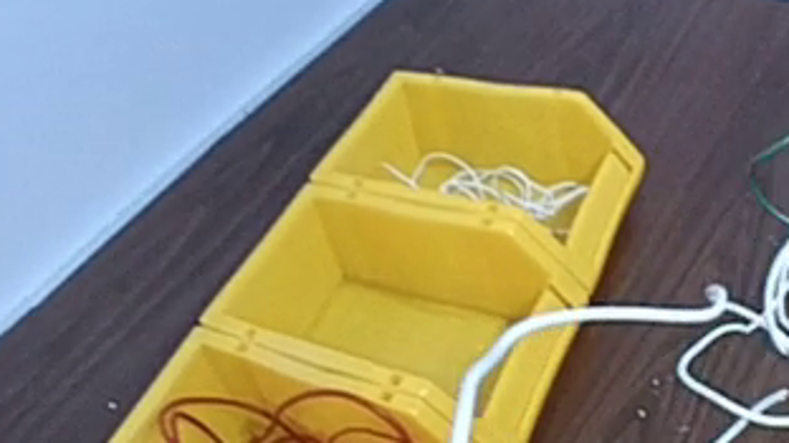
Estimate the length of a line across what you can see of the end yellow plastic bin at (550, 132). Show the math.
Actual span ≈ 18.5 cm
Edges: (369, 104), (626, 209)
Apparent span = √((626 - 369)² + (209 - 104)²) = 278 px
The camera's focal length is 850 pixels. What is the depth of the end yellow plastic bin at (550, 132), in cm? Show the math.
Distance = focal length · actual span / apparent span = 850 · 18.5 / 278 = 56.6 cm
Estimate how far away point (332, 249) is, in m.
0.541
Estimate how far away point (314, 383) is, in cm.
40.1
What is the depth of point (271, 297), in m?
0.489
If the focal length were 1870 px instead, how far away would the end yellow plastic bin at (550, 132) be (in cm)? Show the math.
Distance = focal length · actual span / apparent span = 1870 · 18.5 / 278 = 124.4 cm
